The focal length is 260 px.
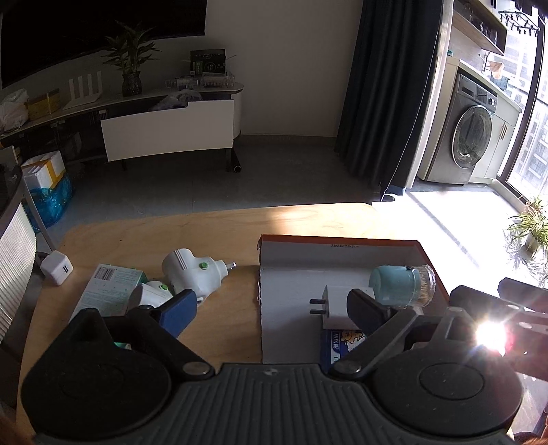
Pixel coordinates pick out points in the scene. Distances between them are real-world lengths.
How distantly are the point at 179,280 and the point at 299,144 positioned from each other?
5.100 ft

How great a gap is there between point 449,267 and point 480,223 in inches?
27.06

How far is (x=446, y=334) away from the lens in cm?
6.8

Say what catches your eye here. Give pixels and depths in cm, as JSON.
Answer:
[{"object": "white USB cube", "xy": [56, 268], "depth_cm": 25.2}, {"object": "orange-edged box", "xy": [346, 255], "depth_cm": 32.8}, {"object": "wooden table", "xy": [144, 236], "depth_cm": 35.4}, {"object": "white plug adapter", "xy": [191, 274], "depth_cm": 25.6}, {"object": "teal toothpick jar", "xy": [400, 285], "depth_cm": 23.8}, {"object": "white charger", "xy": [334, 304], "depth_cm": 22.5}]

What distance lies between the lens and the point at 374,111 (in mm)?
1141

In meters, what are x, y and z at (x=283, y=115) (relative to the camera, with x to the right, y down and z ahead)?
(0.068, -0.742, 1.480)

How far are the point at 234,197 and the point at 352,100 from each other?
91.4 cm

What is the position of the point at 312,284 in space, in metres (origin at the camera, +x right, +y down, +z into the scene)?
(0.049, 0.063, 0.314)

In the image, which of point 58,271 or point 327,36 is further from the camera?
point 327,36

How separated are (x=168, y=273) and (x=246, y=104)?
138.4 cm

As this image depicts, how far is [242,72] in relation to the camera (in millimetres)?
1234

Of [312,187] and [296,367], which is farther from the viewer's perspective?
[312,187]

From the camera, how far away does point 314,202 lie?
1157 millimetres

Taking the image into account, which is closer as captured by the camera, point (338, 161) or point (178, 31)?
point (178, 31)

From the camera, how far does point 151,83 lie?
1.12m

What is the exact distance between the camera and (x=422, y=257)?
12.29 inches

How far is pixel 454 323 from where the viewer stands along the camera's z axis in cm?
7.4

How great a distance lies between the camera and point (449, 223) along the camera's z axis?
119.0 cm
